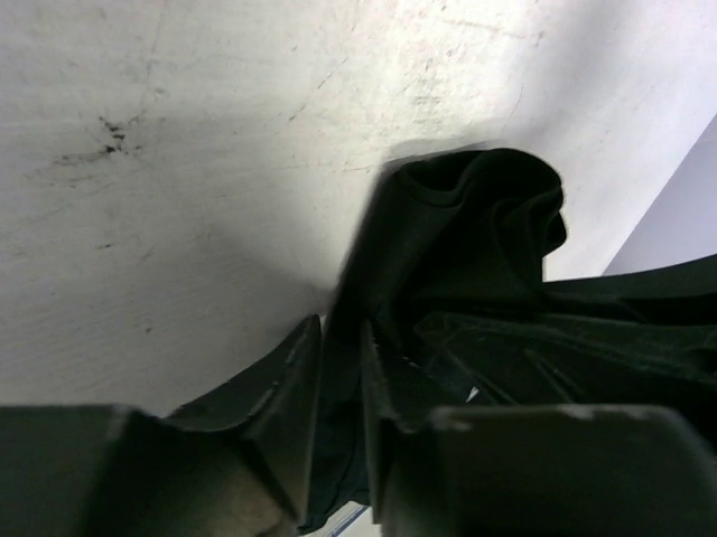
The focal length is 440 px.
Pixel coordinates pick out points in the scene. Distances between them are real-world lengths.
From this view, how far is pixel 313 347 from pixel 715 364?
10.4 cm

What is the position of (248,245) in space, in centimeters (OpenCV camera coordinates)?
(-2.7, -0.7, 10.8)

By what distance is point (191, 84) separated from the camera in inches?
2.98

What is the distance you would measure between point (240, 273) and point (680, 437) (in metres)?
0.10

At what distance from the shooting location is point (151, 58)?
0.07m

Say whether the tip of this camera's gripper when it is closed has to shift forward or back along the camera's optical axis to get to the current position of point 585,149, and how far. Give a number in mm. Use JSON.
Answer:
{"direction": "forward", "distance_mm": 103}

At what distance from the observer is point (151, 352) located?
106 millimetres

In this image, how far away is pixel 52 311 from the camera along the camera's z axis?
3.22 inches

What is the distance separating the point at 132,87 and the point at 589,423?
0.08 meters

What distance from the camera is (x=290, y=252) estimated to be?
0.12m

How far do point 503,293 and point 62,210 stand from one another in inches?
4.62

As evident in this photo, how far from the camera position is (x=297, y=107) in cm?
9.4

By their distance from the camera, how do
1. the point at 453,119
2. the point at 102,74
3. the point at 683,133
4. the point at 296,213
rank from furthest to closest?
1. the point at 683,133
2. the point at 453,119
3. the point at 296,213
4. the point at 102,74

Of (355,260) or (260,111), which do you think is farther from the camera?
(355,260)

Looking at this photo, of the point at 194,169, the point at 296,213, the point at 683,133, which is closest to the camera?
the point at 194,169

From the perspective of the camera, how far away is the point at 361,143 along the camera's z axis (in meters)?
0.12

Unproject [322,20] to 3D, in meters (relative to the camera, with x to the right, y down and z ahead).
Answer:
(-0.007, -0.050, 0.086)

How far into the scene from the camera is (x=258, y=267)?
0.378ft

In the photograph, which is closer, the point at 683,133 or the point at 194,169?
the point at 194,169

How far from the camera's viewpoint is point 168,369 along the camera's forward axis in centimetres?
11.4

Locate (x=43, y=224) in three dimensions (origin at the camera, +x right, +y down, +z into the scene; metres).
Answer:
(-0.052, -0.008, 0.072)

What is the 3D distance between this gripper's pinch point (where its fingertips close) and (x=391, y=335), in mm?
18

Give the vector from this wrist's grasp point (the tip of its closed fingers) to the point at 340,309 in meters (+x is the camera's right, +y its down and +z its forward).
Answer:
(-0.001, -0.005, 0.005)

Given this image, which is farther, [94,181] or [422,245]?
[422,245]

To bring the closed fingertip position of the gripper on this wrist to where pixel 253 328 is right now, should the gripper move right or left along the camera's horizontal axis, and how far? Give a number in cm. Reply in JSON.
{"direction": "left", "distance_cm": 2.5}

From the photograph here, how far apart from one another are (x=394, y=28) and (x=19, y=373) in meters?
0.11
